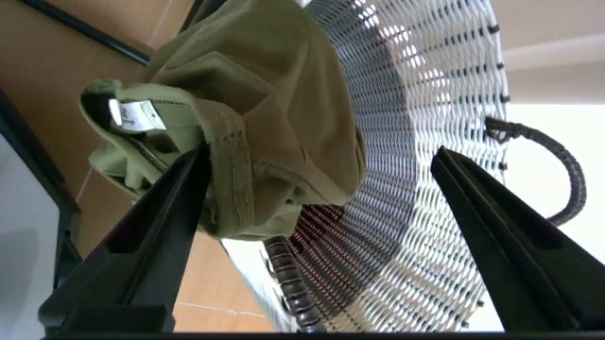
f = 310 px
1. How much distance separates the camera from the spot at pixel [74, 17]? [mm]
It's about 496 mm away.
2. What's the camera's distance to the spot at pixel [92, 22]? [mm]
Approximately 511 mm.
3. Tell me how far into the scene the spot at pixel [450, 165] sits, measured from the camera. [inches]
I'd say 5.9 in.
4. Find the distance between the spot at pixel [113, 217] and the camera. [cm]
Looks like 60.5 cm.
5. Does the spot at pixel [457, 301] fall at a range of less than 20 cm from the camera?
no
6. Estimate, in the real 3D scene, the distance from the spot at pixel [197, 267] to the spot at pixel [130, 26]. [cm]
roughly 47.5 cm
